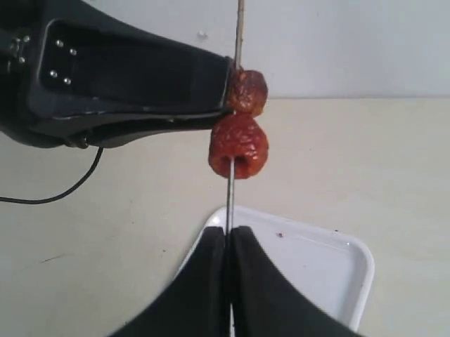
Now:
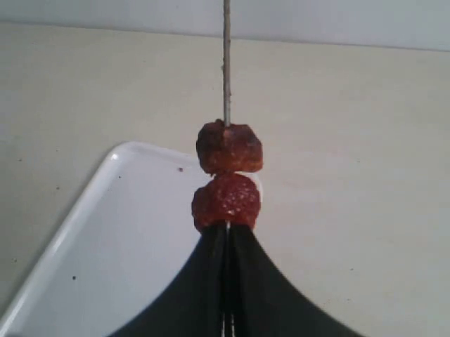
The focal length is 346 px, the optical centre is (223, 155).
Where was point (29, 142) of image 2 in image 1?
[141, 205]
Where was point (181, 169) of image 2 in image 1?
[280, 235]
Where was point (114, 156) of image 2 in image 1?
[216, 218]
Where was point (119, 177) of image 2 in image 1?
hidden
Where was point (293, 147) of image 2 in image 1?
[407, 213]
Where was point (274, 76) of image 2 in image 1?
[377, 135]
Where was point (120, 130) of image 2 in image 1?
[220, 194]
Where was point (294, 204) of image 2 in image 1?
[415, 280]
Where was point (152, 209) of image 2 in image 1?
hidden
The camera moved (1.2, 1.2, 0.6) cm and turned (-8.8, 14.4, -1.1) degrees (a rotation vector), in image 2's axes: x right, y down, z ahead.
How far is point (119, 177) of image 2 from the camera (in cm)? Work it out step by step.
In image 1: hidden, so can't triangulate
Depth by eye ≈ 39.6 cm
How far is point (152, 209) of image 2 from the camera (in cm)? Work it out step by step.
In image 1: hidden, so can't triangulate
Depth by eye ≈ 36.2 cm
